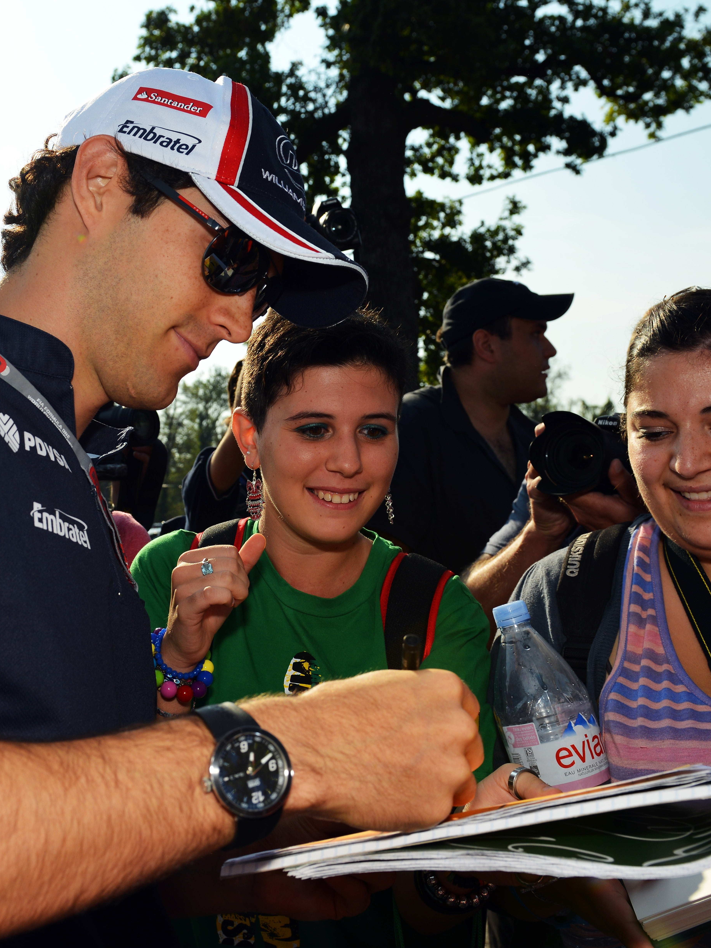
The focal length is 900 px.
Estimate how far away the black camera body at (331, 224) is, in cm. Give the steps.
Opposite edges: (317, 207), (361, 246)
Actual size ≈ 14.3 cm
Size in pixels = √((361 − 317)² + (246 − 207)²) = 59 px
Depth = focal length × actual size ÷ size in pixels = 900 × 14.3 ÷ 59 = 218.1 cm
